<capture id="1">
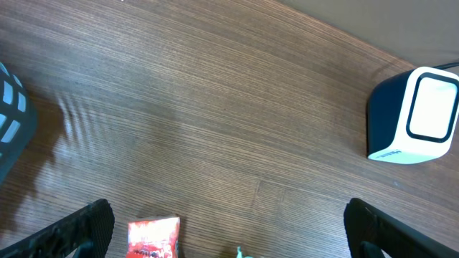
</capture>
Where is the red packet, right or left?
left
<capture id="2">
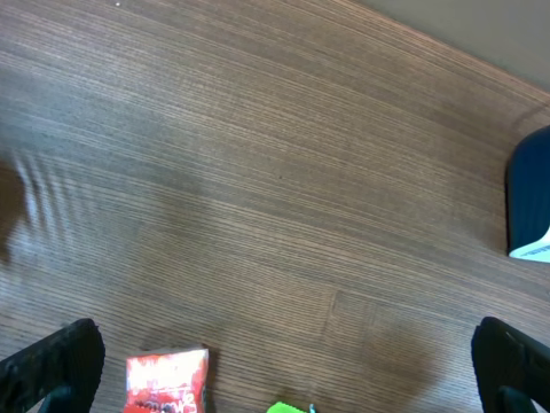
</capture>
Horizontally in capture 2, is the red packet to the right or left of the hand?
left
